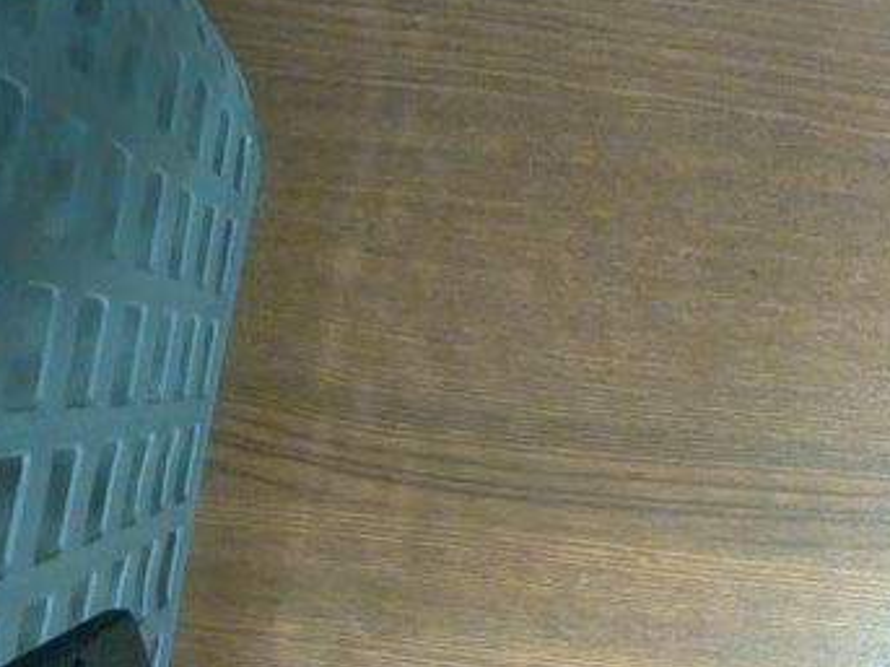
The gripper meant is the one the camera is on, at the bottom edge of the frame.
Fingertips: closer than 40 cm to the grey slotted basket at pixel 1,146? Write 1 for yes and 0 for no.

1

